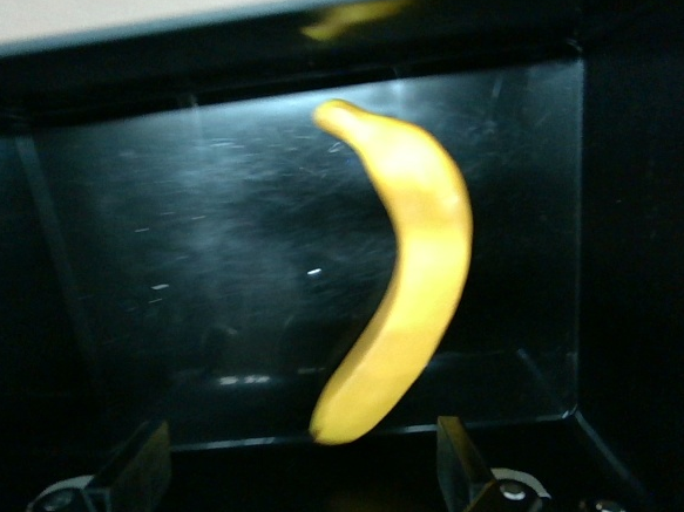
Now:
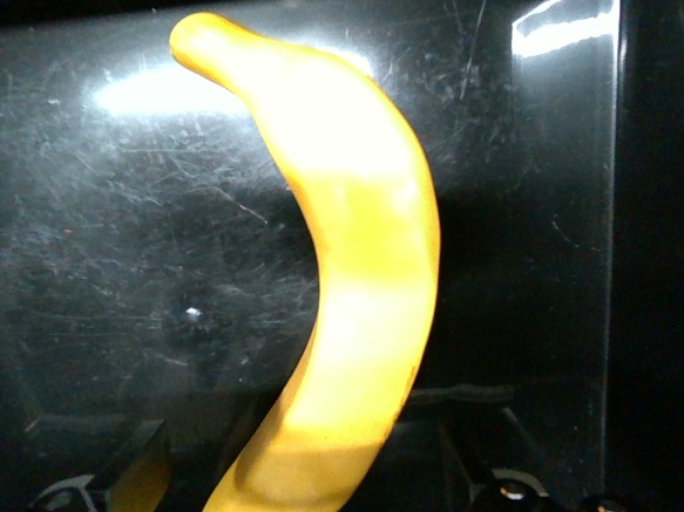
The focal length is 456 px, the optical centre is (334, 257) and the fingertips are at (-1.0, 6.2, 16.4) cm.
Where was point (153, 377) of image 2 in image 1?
[288, 313]
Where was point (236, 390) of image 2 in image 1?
[340, 321]
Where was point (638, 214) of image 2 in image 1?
[591, 213]
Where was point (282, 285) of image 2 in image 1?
[372, 255]
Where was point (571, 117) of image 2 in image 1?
[553, 152]
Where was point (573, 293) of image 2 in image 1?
[555, 262]
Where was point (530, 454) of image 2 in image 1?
[527, 377]
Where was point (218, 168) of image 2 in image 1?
[335, 184]
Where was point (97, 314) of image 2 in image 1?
[256, 273]
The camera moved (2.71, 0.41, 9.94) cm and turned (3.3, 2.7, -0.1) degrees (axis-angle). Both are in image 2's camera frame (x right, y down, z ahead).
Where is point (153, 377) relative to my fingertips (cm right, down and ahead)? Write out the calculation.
Same point in image 1: (288, 313)
Lens distortion: small
Without the rotation = (288, 313) rotated by (-3.3, -2.7, 0.1) degrees = (266, 340)
Parallax in x = 266 − 153 = 113 px
Pixels from centre = 266 − 334 = -68 px
Depth = (focal length × move right − pixels from centre × move ahead) ÷ parallax = (456 × 2.71 − (-68) × 9.94) ÷ 113 = (1235.76 − (-675.92)) ÷ 113 = 1911.68 ÷ 113 = 16.9 cm
Right of the camera = (x − centre x) × depth ÷ focal length = (153 − 334) × 16.9 ÷ 456 = -6.7 cm
Down from the camera = (y − centre y) × depth ÷ focal length = (377 − 257) × 16.9 ÷ 456 = 4.4 cm
Offset = (right, down, depth) − fingertips = (-6.7, 4.4, 16.9) − (-1.0, 6.2, 16.4) = (-5.7, -1.8, 0.5) cm
If I closed now, would that point be between the fingertips? no
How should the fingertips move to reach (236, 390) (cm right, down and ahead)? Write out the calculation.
Same point in image 1: (340, 321)
Lens distortion: small
Without the rotation = (340, 321) rotated by (-3.3, -2.7, 0.1) degrees = (318, 348)
Parallax in x = 318 − 236 = 82 px
Pixels from centre = 318 − 334 = -16 px
Depth = (focal length × move right − pixels from centre × move ahead) ÷ parallax = (456 × 2.71 − (-16) × 9.94) ÷ 82 = (1235.76 − (-159.04)) ÷ 82 = 1394.8 ÷ 82 = 17.0 cm
Right of the camera = (x − centre x) × depth ÷ focal length = (236 − 334) × 17.0 ÷ 456 = -3.7 cm
Down from the camera = (y − centre y) × depth ÷ focal length = (390 − 257) × 17.0 ÷ 456 = 5.0 cm
Offset = (right, down, depth) − fingertips = (-3.7, 5.0, 17.0) − (-1.0, 6.2, 16.4) = (-2.7, -1.2, 0.6) cm
If I closed now, would that point be between the fingertips? maybe
